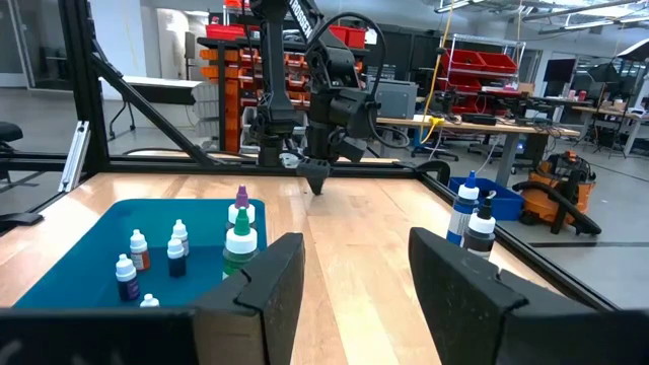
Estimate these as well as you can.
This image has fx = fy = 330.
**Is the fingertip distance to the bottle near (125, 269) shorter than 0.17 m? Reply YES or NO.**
NO

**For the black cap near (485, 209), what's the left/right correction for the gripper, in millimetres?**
176 mm to the right or so.

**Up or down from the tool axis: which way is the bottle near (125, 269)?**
In the gripper's own frame, pointing straight at the bottle near (125, 269) requires the gripper to move down.

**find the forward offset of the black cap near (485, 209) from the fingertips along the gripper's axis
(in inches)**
Roughly 9.9 in ahead of the tips.

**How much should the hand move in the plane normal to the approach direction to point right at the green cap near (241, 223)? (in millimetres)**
It's 86 mm to the left and 81 mm down in the gripper's frame.

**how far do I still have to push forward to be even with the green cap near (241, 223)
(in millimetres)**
Approx. 168 mm.

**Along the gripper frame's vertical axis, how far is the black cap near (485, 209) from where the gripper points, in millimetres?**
The gripper's vertical error to the black cap near (485, 209), expressed in its own frame, is 106 mm down.

